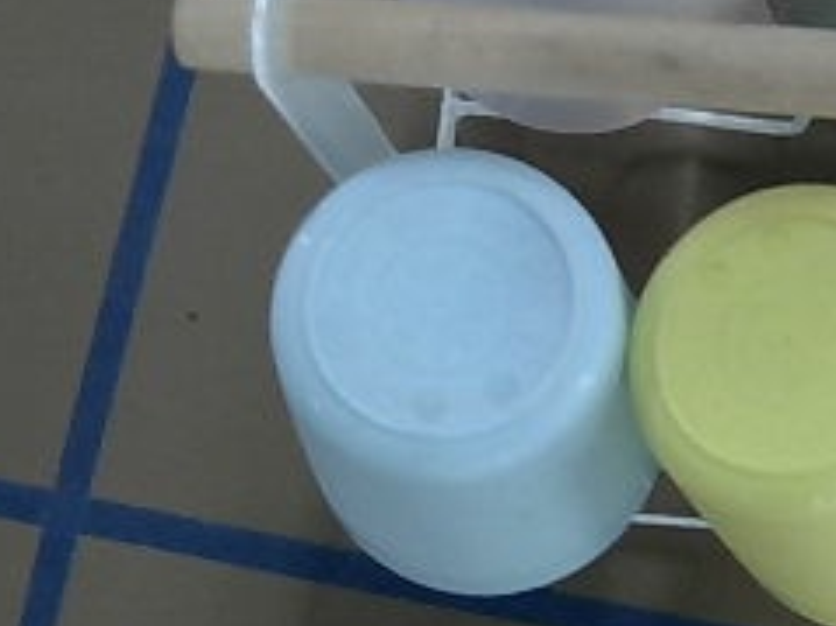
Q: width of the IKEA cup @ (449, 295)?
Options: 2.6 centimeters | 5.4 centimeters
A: 5.4 centimeters
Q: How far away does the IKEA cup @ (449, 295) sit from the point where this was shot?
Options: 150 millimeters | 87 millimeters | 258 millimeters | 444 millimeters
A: 258 millimeters
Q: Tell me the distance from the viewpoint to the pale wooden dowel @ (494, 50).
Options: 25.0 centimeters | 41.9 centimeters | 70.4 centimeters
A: 25.0 centimeters
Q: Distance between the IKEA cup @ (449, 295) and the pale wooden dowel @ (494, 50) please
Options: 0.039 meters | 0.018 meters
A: 0.039 meters
